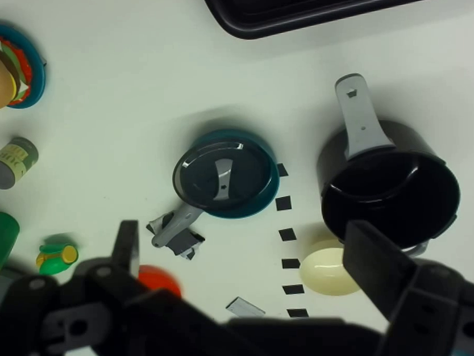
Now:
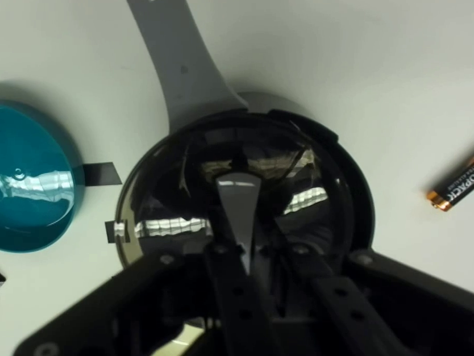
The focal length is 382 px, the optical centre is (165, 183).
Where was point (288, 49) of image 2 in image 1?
[402, 90]
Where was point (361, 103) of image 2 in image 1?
[450, 115]
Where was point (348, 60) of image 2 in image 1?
[441, 93]
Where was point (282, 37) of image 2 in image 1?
[399, 84]
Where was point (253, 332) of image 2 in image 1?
on the gripper
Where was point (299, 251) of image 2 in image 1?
on the gripper
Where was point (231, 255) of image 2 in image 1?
on the gripper
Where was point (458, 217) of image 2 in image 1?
out of view
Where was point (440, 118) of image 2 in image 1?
out of view
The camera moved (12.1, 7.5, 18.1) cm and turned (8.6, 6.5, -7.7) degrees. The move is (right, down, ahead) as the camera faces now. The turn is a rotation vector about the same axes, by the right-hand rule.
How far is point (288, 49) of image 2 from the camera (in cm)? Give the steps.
In image 1: (402, 90)
Lens distortion: small
With the camera's turn undone = (402, 90) rotated by (-8.6, -6.5, 7.7) degrees = (348, 180)
Disparity in y = 180 - 49 = 131 px
Pixels from centre = 180 - 183 = -3 px
Depth = (focal length × move down - pixels from centre × move ahead) / disparity = (382 × 7.5 - (-3) × 18.1) / 131 = (2865 - (-54.3)) / 131 = 2919.3 / 131 = 22.3 cm
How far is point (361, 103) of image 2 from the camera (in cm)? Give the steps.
In image 1: (450, 115)
Lens distortion: small
With the camera's turn undone = (450, 115) rotated by (-8.6, -6.5, 7.7) degrees = (388, 208)
Disparity in y = 208 - 103 = 105 px
Pixels from centre = 208 - 183 = 25 px
Depth = (focal length × move down - pixels from centre × move ahead) / disparity = (382 × 7.5 - 25 × 18.1) / 105 = (2865 - 452.5) / 105 = 2412.5 / 105 = 23.0 cm
